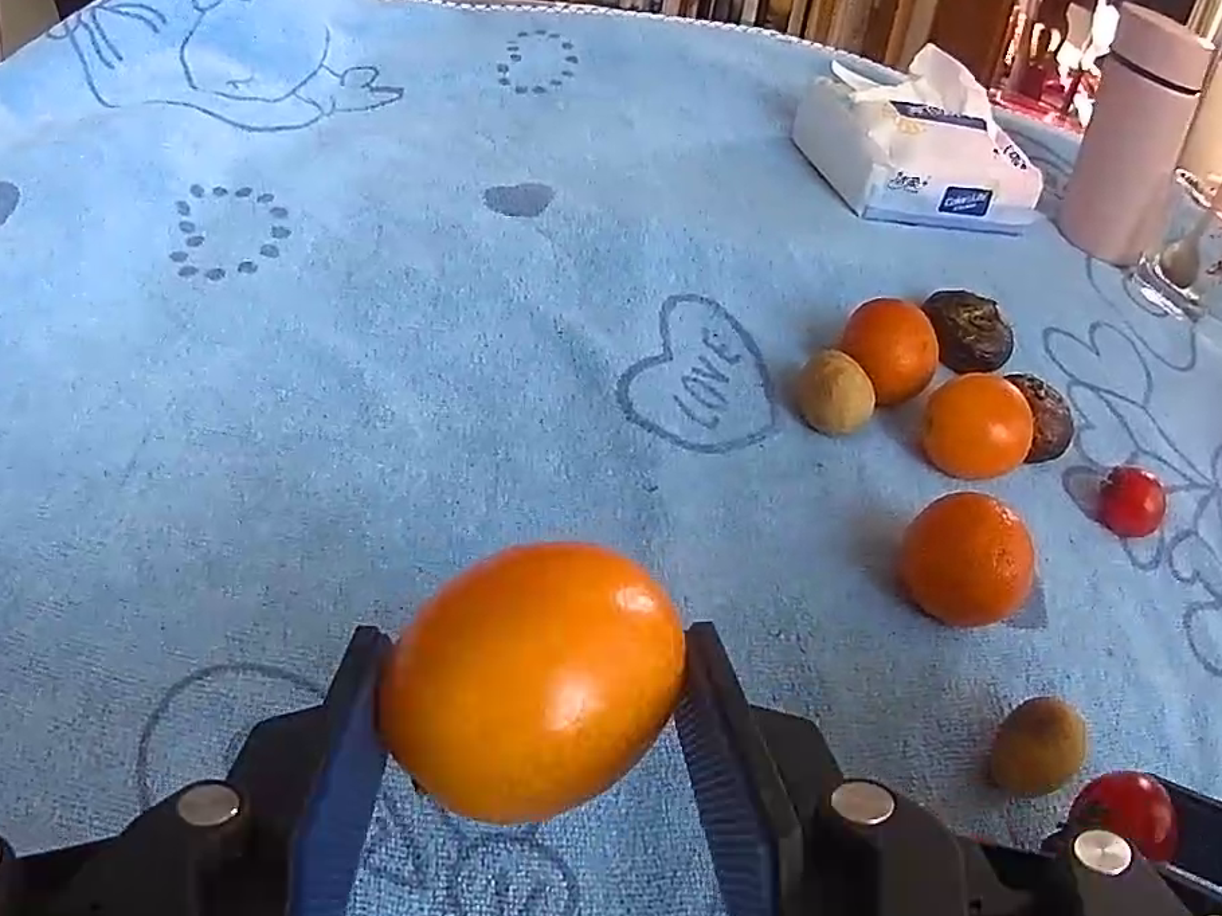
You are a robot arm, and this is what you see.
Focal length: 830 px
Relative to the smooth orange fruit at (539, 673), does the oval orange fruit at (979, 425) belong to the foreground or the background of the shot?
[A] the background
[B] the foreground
[A]
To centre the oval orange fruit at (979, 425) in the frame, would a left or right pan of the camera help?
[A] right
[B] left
[A]
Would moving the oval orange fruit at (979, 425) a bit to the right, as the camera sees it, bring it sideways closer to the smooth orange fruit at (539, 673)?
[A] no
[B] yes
[A]
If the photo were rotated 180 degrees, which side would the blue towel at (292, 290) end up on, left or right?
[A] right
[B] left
[A]
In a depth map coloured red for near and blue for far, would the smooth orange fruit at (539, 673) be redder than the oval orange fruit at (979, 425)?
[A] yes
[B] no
[A]
